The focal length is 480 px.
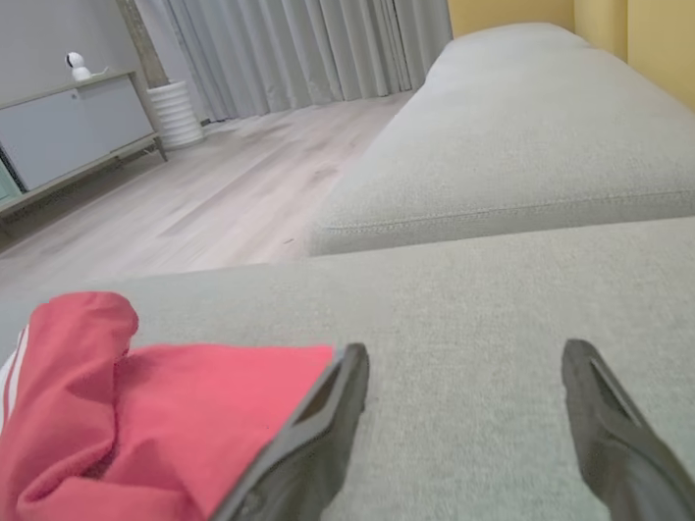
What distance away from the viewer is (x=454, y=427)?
0.648 ft

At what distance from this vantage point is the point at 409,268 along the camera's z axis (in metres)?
0.355

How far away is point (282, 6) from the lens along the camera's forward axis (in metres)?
3.626

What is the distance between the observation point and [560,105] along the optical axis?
0.728 meters

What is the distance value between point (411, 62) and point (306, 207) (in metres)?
2.177

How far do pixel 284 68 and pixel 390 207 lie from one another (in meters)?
3.499

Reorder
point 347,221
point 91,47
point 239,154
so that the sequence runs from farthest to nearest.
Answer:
point 91,47, point 239,154, point 347,221

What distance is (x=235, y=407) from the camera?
0.697 ft

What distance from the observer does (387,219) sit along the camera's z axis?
0.580 m

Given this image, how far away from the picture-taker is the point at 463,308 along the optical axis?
279 millimetres

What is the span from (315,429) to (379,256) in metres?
0.315

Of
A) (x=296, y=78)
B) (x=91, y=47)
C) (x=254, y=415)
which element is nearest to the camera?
(x=254, y=415)

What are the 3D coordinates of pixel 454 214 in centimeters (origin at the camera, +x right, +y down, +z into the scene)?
(12.0, -5.3, 54.9)

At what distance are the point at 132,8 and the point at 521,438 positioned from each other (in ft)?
11.850

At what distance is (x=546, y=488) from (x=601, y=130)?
0.559 metres

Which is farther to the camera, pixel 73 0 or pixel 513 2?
pixel 73 0

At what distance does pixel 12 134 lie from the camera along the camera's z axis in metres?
2.293

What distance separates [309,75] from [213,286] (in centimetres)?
360.8

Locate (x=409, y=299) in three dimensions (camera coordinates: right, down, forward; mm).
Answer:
(39, 25, 305)

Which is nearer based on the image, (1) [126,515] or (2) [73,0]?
(1) [126,515]

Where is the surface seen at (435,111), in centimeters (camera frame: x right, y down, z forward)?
(15.7, -26.5, 88.5)

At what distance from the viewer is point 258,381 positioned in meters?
0.228

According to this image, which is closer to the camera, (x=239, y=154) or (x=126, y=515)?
(x=126, y=515)
